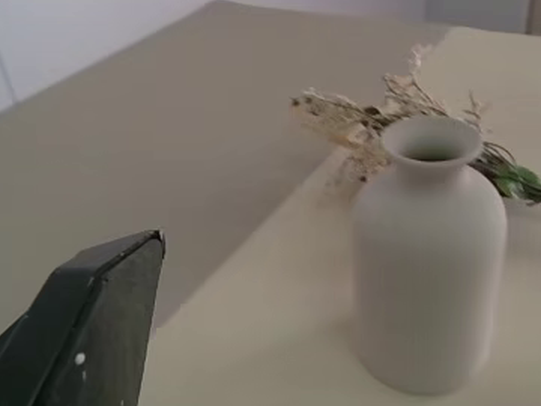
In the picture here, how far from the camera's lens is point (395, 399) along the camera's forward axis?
316 millimetres

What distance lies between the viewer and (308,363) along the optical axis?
0.343 metres

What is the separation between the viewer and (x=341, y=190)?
0.478 m

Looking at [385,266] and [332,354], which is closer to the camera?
[385,266]

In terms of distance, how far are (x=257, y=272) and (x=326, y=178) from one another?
0.400ft

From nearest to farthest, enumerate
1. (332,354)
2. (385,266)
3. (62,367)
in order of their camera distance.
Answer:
(62,367), (385,266), (332,354)

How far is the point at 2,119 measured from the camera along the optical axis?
674 millimetres

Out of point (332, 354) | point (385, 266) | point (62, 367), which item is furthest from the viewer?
point (332, 354)

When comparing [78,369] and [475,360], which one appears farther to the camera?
[475,360]

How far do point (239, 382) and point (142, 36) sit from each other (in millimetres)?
618

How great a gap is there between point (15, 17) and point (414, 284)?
578 mm

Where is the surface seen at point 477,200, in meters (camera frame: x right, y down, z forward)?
(0.095, -0.001, 0.269)

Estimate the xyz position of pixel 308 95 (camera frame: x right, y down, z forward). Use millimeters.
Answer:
(31, -85, 469)

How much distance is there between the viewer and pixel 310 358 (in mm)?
344

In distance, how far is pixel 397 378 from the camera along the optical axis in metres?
0.314

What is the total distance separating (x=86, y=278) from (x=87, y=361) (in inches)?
0.45

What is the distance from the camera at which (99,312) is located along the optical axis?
74 millimetres

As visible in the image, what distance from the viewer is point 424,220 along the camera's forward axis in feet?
0.866

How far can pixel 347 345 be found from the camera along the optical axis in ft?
1.145

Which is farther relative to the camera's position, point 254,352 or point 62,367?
point 254,352

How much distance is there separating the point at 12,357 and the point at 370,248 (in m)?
0.227

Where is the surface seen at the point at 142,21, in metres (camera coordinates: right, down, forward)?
(-0.175, -0.249, 0.826)

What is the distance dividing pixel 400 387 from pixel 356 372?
0.027 meters
